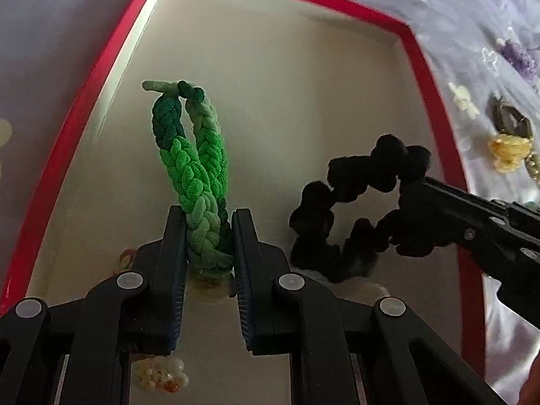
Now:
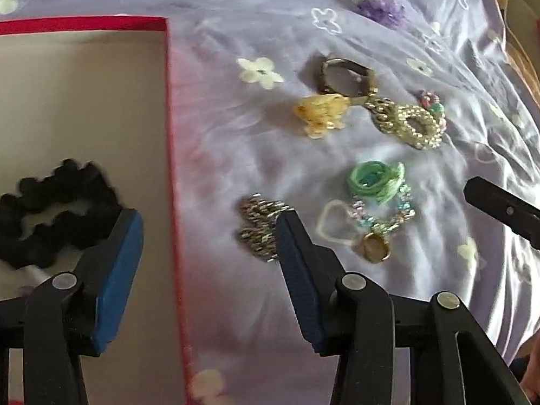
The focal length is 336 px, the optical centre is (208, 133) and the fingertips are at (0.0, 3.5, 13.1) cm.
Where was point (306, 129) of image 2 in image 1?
[495, 163]
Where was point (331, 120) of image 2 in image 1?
[517, 160]
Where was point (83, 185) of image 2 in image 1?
[411, 172]
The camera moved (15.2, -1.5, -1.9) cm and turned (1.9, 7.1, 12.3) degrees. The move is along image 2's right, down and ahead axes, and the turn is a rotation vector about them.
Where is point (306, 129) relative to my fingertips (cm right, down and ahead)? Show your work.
Match in image 1: (495, 163)
Lens distortion: too large to triangulate
Depth ≈ 26.7 cm
Right of the camera ≈ 8.1 cm
Down from the camera ≈ -0.4 cm
Offset = (right, down, depth) - fingertips = (8.1, -0.4, 26.7) - (0.0, 3.5, 13.1) = (8.1, -3.9, 13.6) cm
Is that point where the fingertips would close? no
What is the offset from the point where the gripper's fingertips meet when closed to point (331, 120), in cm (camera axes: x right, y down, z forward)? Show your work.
Match in image 1: (517, 160)
Lens distortion: too large to triangulate
Depth ≈ 25.8 cm
Right of the camera ≈ 9.9 cm
Down from the camera ≈ -1.1 cm
Offset = (right, down, depth) - fingertips = (9.9, -1.1, 25.8) - (0.0, 3.5, 13.1) = (9.9, -4.6, 12.7) cm
Is that point where the fingertips would close? no
